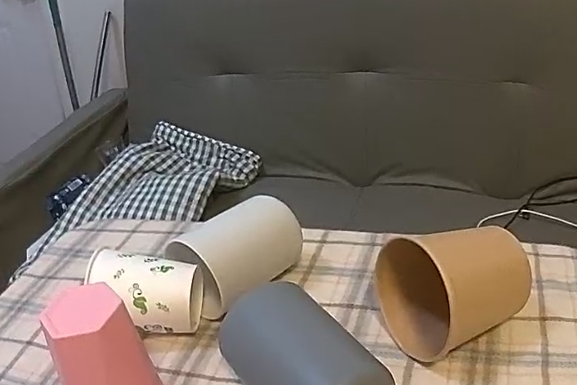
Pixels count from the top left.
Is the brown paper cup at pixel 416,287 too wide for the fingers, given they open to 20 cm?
No.
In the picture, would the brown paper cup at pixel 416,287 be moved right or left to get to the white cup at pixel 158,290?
Left.
